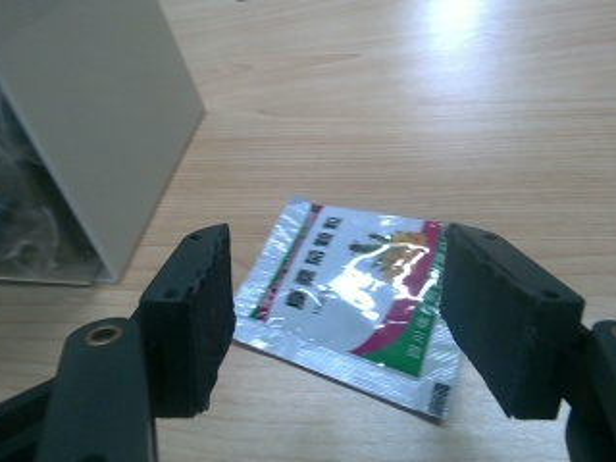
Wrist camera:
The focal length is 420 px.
<question>Compute the depth of the surface at x=133, y=422 in camera coordinates.</question>
<answer>5.0 centimetres</answer>
<question>how far away is the surface at x=74, y=145 from the camera in this shot</question>
<answer>16.2 centimetres</answer>
<question>What's the depth to the surface at x=14, y=270?</question>
<answer>15.2 centimetres</answer>
